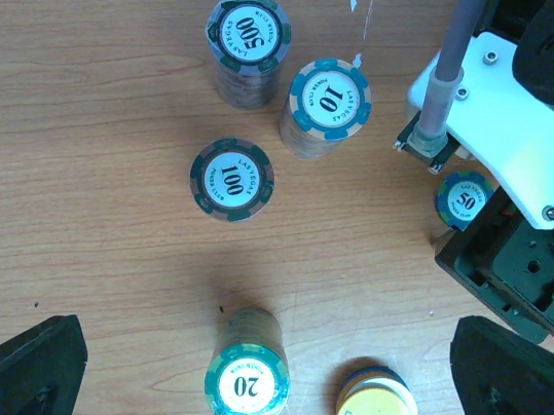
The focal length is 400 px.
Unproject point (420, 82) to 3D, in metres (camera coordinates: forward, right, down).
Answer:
(0.164, 0.059, -0.051)

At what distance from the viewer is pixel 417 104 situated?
0.537 ft

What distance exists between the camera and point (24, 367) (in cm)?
7.2

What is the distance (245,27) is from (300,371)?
0.205 m

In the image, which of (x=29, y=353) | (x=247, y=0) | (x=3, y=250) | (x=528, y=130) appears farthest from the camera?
(x=3, y=250)

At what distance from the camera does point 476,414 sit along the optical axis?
87 millimetres

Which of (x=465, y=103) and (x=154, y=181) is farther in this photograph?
(x=154, y=181)

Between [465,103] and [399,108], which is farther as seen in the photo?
[399,108]

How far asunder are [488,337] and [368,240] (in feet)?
0.597

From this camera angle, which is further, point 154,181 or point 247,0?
point 154,181

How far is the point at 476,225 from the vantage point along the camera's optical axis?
0.605 ft

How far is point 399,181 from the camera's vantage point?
0.265 metres

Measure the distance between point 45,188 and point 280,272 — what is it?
0.156 m

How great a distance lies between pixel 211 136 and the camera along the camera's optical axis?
25.4 centimetres

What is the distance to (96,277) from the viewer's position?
24.8 centimetres

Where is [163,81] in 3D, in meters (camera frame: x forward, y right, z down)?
(0.252, -0.072, -0.080)

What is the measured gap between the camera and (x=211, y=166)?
18.7 cm

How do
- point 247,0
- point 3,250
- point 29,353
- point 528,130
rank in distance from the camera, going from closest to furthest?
point 29,353
point 528,130
point 247,0
point 3,250

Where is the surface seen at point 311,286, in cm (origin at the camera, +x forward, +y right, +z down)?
(26.0, 2.2, 5.0)

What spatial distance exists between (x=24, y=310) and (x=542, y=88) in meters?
0.280

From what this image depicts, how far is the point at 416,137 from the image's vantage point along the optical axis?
0.539 feet

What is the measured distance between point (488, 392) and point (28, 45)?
292 millimetres

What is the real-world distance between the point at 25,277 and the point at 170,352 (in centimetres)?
10.1
